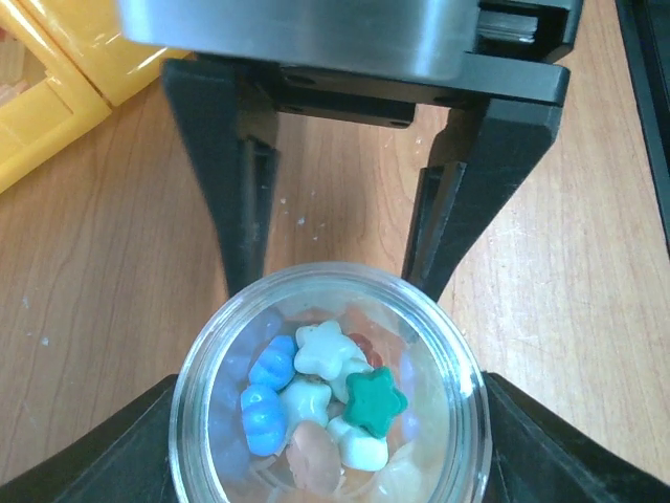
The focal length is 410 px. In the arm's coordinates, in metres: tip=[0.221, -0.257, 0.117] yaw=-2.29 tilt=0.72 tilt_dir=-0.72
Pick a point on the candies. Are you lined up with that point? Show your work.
Candies: at (374, 402)
Spot straight below the gripper: (334, 397)
Error right in the picture ≈ 0.010 m
Error up in the picture ≈ -0.001 m
Picture right, in the arm's axes = (cos(yaw), sin(yaw)) = (cos(-2.29), sin(-2.29)) = (-0.659, -0.752)
Picture up, in the arm's axes = (-sin(yaw), cos(yaw)) = (0.752, -0.659)
Move = error right × picture right + error up × picture up = 0.010 × (-0.659, -0.752) + (-0.001) × (0.752, -0.659) = (-0.007, -0.007) m
New position = tip + move = (0.221, -0.257) + (-0.007, -0.007) = (0.214, -0.264) m
Length of the move = √((-0.007)² + (-0.007)²) = 0.010 m
Lined up (within 0.02 m)? 0.010 < 0.02, so yes
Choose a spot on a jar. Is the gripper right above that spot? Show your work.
Jar: at (325, 276)
Spot straight below the gripper: (334, 397)
Error right in the picture ≈ -0.002 m
Error up in the picture ≈ 0.030 m
Picture right, in the arm's axes = (cos(yaw), sin(yaw)) = (cos(-2.29), sin(-2.29)) = (-0.659, -0.752)
Picture up, in the arm's axes = (-sin(yaw), cos(yaw)) = (0.752, -0.659)
Move = error right × picture right + error up × picture up = -0.002 × (-0.659, -0.752) + 0.030 × (0.752, -0.659) = (0.024, -0.018) m
New position = tip + move = (0.221, -0.257) + (0.024, -0.018) = (0.245, -0.275) m
Length of the move = √(0.024² + (-0.018)²) = 0.030 m
Lined up (within 0.02 m)? 0.030 ≥ 0.02, so no
